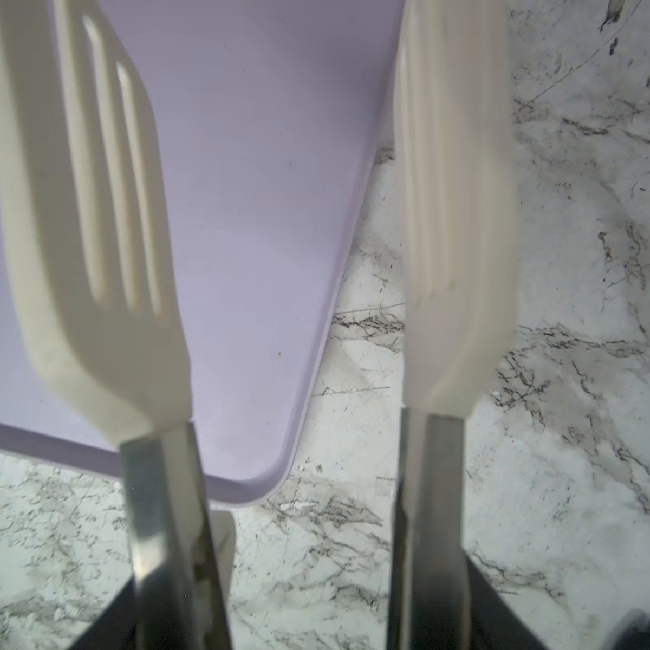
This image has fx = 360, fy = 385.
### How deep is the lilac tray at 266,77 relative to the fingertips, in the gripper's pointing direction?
Something like 7.0 inches.

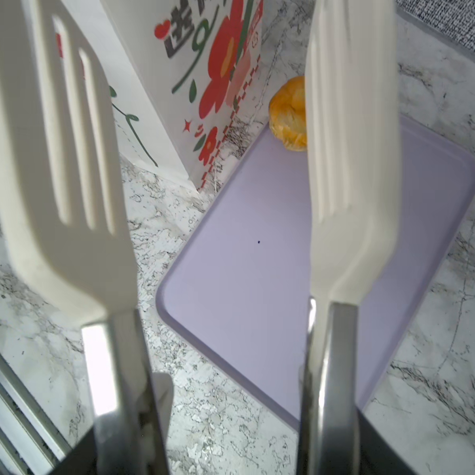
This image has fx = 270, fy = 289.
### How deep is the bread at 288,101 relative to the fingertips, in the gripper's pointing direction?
Something like 11.5 inches.

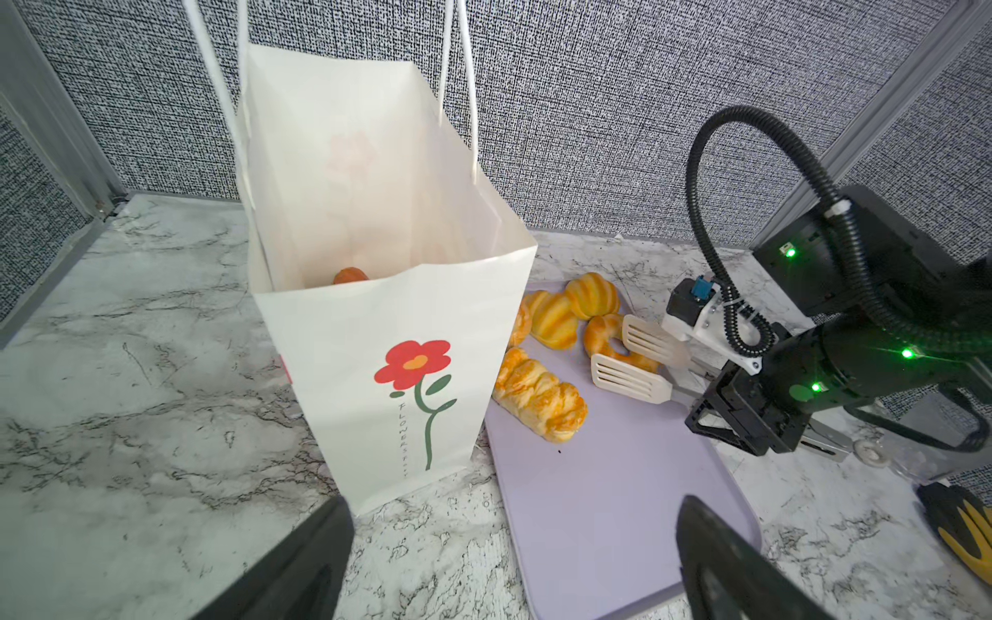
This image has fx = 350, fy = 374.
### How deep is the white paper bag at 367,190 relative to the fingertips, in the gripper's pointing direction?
Something like 10.3 inches.

